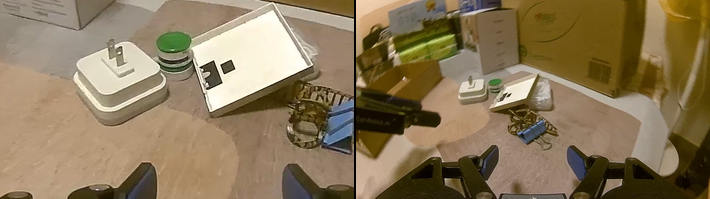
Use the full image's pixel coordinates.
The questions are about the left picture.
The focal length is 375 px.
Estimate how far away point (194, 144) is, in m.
0.27
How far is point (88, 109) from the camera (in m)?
0.28
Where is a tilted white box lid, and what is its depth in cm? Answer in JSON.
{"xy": [252, 63], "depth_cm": 30.7}
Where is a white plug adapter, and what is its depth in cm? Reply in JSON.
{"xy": [119, 83], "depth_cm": 27.1}
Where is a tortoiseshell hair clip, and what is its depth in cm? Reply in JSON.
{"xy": [308, 114], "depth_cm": 29.5}
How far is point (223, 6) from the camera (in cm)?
43.0
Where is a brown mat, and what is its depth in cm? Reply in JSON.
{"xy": [81, 143], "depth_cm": 25.7}
